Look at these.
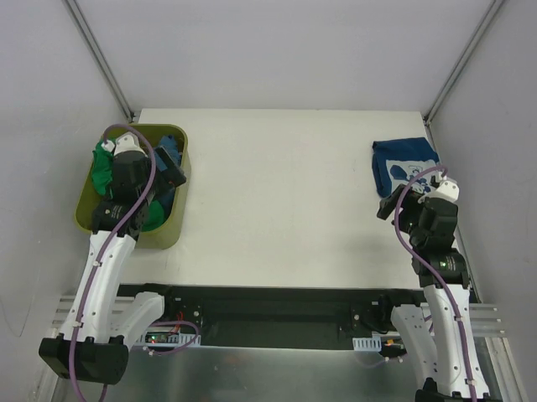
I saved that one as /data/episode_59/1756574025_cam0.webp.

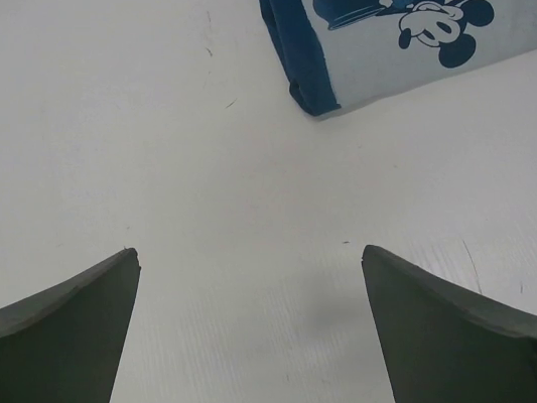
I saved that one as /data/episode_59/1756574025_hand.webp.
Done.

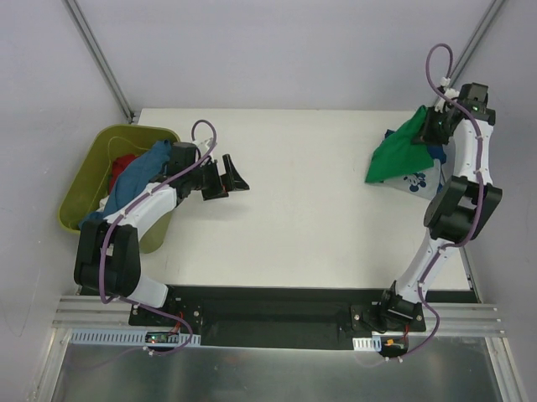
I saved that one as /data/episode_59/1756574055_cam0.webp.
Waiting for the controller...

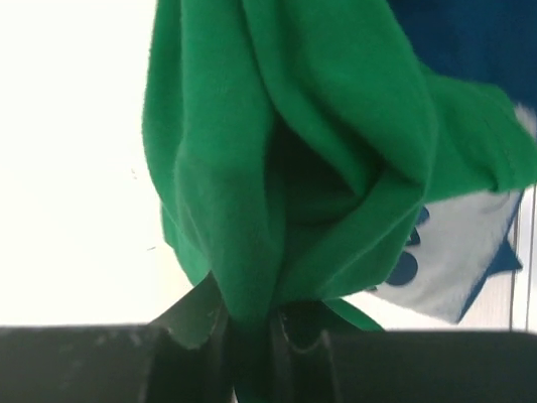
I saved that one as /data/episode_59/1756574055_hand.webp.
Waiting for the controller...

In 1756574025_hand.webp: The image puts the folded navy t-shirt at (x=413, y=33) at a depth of 12.5 in.
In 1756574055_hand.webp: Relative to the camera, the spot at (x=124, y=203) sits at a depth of 15.0 in.
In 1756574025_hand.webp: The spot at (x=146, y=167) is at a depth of 15.7 in.
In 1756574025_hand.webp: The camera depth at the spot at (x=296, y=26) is 13.4 in.
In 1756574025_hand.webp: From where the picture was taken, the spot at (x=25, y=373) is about 2.9 in away.
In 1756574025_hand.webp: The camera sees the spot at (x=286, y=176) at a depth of 14.0 in.
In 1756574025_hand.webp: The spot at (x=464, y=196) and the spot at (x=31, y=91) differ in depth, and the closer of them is the spot at (x=464, y=196).
